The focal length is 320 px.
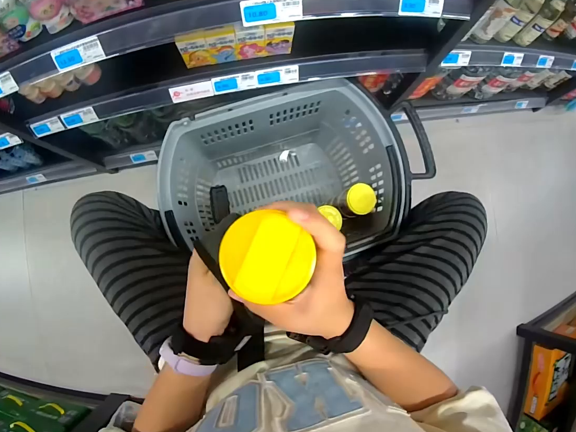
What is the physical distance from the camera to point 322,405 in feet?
0.796

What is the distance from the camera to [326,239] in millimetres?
222

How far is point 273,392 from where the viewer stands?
0.874 feet

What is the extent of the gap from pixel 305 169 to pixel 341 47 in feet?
1.496

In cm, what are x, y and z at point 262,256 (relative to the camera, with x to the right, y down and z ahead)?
(-1.7, 2.7, 21.7)

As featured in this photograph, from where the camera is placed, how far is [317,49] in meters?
0.517

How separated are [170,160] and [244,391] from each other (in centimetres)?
47.1

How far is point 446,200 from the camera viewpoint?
543 millimetres

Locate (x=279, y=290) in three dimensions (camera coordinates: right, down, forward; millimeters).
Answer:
(-5, 51, 215)

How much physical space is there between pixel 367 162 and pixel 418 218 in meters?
0.224

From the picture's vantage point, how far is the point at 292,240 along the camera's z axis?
220 mm

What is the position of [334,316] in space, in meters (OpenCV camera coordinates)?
(0.041, 0.086, 0.265)

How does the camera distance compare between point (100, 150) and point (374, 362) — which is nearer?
point (374, 362)

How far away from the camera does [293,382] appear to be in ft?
0.911

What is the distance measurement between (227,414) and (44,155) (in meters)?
0.956

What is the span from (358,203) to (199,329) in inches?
18.24

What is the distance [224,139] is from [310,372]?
564mm

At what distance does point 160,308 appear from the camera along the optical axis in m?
0.440

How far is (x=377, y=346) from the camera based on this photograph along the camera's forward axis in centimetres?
28.7
